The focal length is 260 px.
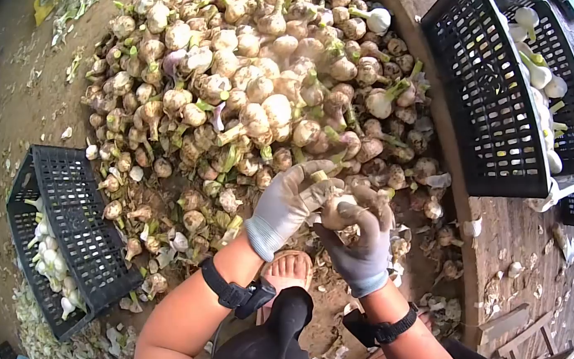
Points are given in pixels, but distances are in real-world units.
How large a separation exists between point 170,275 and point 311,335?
39.5 centimetres

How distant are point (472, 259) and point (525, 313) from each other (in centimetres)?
30.2

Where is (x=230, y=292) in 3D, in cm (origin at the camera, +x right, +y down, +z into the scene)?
(-7.5, 13.8, 29.2)

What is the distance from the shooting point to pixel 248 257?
0.302m

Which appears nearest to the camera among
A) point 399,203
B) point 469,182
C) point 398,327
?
point 398,327

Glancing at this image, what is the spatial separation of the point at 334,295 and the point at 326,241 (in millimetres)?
301

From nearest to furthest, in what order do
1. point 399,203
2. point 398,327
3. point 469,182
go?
point 398,327, point 469,182, point 399,203

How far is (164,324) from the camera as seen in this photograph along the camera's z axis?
264 mm

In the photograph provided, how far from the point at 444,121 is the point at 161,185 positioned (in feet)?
2.196

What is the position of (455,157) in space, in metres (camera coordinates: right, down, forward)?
(0.355, -0.056, 0.460)

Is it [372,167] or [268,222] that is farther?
[372,167]

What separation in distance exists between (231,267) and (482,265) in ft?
1.794

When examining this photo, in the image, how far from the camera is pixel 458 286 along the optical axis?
0.548 meters

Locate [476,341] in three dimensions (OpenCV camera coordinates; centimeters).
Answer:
(48.4, 42.0, 42.8)

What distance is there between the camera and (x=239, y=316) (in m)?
0.331

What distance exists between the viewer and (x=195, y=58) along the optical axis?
40.1cm

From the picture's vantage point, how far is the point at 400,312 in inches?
11.69

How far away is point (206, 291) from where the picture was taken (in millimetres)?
291

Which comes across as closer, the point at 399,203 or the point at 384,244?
the point at 384,244

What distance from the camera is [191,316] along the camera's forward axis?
27.8cm

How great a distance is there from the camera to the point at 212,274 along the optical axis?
29.7 centimetres

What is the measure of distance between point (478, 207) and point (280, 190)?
0.444 m

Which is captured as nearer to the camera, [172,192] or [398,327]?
[398,327]
